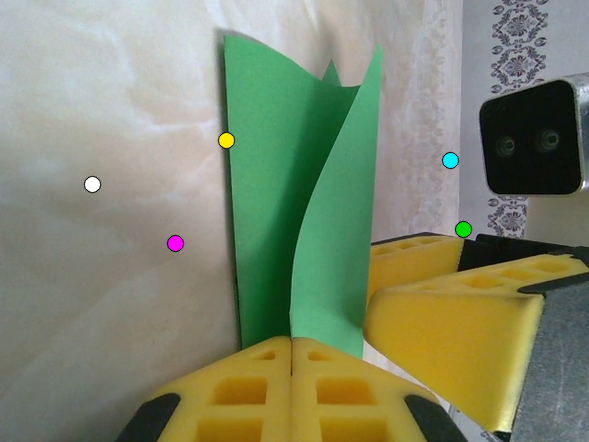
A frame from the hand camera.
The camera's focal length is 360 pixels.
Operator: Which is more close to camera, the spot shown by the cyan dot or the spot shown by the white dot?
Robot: spot shown by the white dot
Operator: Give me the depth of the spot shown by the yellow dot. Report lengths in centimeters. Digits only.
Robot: 9.0
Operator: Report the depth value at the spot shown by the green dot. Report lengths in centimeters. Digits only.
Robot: 59.4
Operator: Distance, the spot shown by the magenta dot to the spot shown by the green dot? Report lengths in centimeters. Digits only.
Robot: 60.4
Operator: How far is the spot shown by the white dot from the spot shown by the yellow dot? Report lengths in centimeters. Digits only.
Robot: 3.7
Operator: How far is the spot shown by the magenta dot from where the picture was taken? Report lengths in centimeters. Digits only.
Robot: 7.7
